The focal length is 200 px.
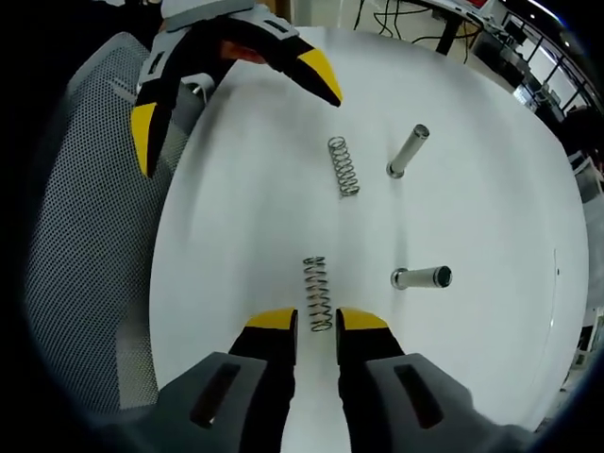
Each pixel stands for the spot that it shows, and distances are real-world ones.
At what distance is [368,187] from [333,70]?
18.3 cm

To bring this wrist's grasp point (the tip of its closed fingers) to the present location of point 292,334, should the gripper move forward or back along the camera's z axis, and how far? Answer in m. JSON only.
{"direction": "back", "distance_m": 0.044}

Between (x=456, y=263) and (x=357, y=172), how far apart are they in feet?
0.386

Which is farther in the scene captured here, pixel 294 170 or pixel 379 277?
pixel 294 170

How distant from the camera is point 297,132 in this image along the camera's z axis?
17.3cm

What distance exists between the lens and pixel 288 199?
0.153 m

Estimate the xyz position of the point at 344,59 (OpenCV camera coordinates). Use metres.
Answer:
(0.052, -0.241, 0.219)

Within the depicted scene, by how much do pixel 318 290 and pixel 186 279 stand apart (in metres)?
0.106

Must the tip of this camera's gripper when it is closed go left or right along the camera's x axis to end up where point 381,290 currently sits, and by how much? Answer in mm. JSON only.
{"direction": "right", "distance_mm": 48}

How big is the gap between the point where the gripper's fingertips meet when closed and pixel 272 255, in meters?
0.052

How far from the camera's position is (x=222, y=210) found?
0.499ft

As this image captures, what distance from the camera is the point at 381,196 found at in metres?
0.153

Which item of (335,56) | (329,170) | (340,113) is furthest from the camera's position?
(335,56)

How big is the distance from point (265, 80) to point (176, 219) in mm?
197

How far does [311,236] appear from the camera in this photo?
0.144 metres

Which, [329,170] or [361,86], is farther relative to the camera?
[361,86]

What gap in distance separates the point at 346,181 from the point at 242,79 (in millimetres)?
208

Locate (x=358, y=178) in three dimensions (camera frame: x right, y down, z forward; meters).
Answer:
(0.040, -0.036, 0.158)

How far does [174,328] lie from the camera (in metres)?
0.123

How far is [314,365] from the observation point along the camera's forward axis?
0.116 m

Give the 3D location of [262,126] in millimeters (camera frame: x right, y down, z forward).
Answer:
(-46, -95, 177)

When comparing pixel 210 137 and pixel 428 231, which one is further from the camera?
pixel 210 137

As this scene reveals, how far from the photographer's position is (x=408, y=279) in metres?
0.113

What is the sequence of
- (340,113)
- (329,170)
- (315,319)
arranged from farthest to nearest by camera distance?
1. (340,113)
2. (329,170)
3. (315,319)

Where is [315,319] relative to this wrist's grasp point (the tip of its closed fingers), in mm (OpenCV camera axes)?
(0, 4, 0)

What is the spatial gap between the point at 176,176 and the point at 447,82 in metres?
0.423

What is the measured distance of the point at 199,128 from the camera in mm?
183
